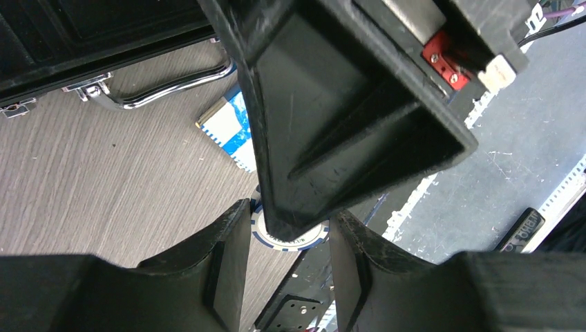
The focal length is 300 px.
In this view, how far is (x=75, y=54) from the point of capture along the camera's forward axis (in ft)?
0.62

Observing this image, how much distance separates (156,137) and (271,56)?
0.726 ft

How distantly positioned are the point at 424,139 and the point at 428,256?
1.622ft

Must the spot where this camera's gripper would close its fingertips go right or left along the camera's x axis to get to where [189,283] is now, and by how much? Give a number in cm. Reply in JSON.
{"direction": "left", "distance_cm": 1.6}

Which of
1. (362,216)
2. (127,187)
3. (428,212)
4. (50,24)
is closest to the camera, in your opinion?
(50,24)

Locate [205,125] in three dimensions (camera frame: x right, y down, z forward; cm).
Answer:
(-7.4, -3.5, 25.3)

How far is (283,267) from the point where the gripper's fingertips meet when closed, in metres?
0.28

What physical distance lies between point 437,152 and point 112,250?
12.50 inches

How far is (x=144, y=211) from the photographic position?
0.29 metres

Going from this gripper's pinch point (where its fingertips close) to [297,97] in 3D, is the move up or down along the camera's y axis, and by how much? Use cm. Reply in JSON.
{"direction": "up", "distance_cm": 3.7}

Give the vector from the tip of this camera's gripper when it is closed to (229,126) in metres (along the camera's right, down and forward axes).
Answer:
(-0.052, -0.054, 0.112)

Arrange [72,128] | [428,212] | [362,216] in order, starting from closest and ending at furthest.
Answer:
[72,128]
[362,216]
[428,212]

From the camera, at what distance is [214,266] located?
74 mm

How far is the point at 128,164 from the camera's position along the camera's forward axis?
0.27 meters

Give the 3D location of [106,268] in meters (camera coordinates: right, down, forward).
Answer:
(-0.023, 0.013, 0.037)

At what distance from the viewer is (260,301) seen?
16.19 inches

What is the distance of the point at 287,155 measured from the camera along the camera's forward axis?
96 mm

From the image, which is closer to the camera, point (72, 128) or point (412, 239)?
point (72, 128)

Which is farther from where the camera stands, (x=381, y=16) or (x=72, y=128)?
(x=72, y=128)

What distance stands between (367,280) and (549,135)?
59.5cm

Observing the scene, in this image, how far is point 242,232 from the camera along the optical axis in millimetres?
112

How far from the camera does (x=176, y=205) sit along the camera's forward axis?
11.80 inches

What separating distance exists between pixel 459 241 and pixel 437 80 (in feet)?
1.76

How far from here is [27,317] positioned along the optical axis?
30 millimetres

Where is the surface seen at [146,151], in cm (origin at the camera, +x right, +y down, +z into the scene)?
(-13.1, -1.4, 26.6)

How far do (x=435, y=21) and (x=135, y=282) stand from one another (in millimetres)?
86

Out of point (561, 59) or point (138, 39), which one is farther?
point (561, 59)
